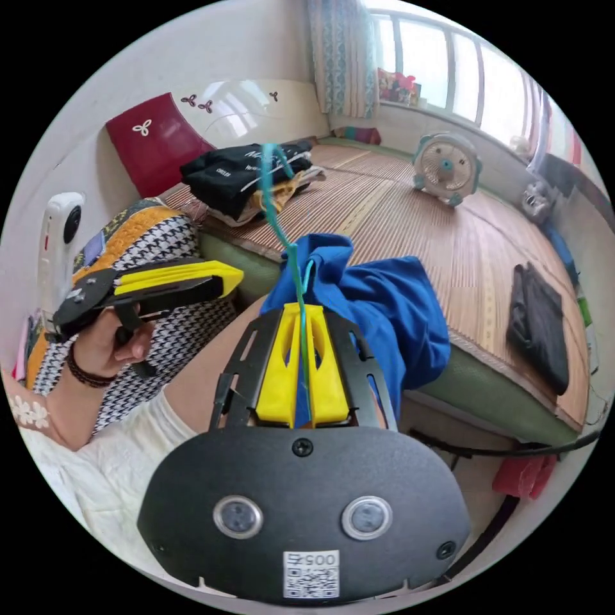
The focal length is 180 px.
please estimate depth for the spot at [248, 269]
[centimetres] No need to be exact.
49 centimetres

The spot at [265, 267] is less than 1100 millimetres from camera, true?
yes

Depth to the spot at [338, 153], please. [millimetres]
1034 millimetres

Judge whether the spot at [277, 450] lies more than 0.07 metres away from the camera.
no

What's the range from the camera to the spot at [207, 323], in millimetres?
686 millimetres

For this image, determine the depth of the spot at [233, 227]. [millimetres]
552 millimetres

